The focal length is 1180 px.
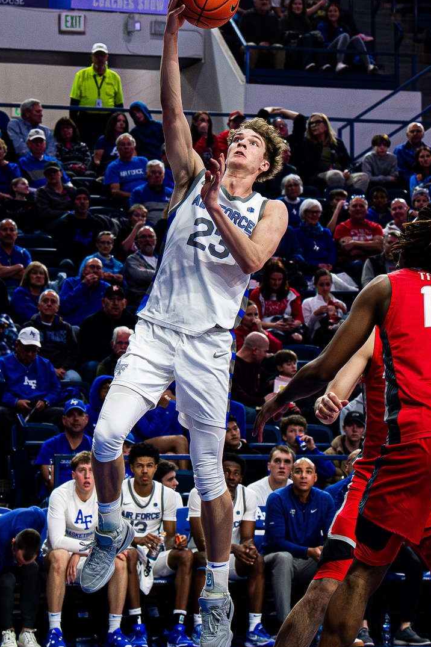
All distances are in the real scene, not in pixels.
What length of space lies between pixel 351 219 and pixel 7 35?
23.5ft

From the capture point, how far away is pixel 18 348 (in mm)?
10589

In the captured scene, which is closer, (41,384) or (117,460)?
(117,460)

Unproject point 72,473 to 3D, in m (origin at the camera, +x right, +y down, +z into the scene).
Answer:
(-1.14, 1.19, 9.46)

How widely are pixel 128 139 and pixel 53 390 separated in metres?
3.97

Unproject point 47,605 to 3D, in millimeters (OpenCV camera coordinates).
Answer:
(-1324, 2215, 9385)

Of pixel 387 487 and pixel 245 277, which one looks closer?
pixel 387 487

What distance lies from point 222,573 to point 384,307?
1770 millimetres

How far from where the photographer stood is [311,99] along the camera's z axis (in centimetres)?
1825

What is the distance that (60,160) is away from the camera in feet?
47.4

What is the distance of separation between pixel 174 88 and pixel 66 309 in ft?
21.5

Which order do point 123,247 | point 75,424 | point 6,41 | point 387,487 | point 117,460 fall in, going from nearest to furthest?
point 387,487
point 117,460
point 75,424
point 123,247
point 6,41

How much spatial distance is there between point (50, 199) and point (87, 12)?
6338 mm

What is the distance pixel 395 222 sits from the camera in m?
13.8

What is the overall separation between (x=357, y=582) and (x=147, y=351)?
4.83ft

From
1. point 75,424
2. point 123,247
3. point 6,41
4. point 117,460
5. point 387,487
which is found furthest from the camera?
point 6,41

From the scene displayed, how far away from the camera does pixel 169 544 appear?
379 inches

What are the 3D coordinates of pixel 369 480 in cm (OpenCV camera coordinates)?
(59, 60, 455)

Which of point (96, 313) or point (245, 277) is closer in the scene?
point (245, 277)

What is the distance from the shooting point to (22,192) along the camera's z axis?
1291 cm

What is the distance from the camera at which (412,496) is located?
4.39 m

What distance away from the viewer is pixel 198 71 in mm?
19394

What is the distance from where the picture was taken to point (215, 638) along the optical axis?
5.51 m
